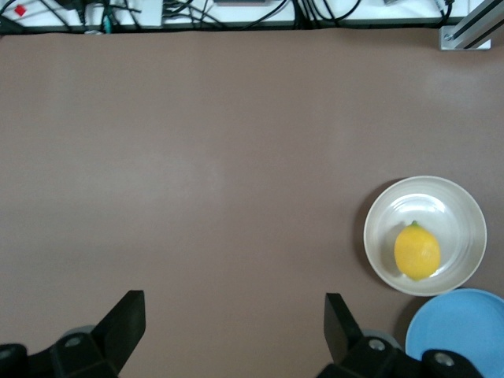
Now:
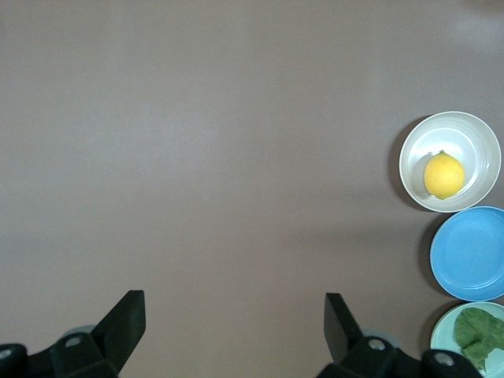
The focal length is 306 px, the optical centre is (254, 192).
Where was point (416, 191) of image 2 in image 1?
[385, 267]
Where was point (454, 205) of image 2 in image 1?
[431, 287]
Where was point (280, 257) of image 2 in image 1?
[226, 340]
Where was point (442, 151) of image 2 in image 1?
[414, 222]
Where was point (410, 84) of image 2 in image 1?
[377, 143]
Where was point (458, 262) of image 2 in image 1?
hidden
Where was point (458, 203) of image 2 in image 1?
[436, 285]
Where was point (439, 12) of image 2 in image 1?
[407, 65]
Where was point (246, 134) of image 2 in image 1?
[188, 196]
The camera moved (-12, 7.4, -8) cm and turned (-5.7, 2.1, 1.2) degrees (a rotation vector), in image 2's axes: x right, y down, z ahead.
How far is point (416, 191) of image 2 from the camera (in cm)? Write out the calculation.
In image 1: (385, 267)
Lens distortion: small
Without the rotation = (385, 267) rotated by (5.7, -2.1, -1.2) degrees = (371, 232)
Shift in x = 371 - 416 = -45 px
Pixels from centre = 371 - 254 = 117 px
Depth = (focal length * move right - pixels from centre * move ahead) / shift = (306 * (-12) - 117 * (-8)) / (-45) = (-3672 - (-936)) / (-45) = -2736 / (-45) = 60.8 cm
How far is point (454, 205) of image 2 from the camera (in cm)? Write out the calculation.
In image 1: (431, 287)
Lens distortion: small
Without the rotation = (431, 287) rotated by (5.7, -2.1, -1.2) degrees = (414, 250)
Shift in y = 250 - 205 = 45 px
Pixels from centre = 250 - 192 = 58 px
Depth = (focal length * move down - pixels from centre * move ahead) / shift = (306 * 7.4 - 58 * (-8)) / 45 = (2264.4 - (-464)) / 45 = 2728.4 / 45 = 60.6 cm
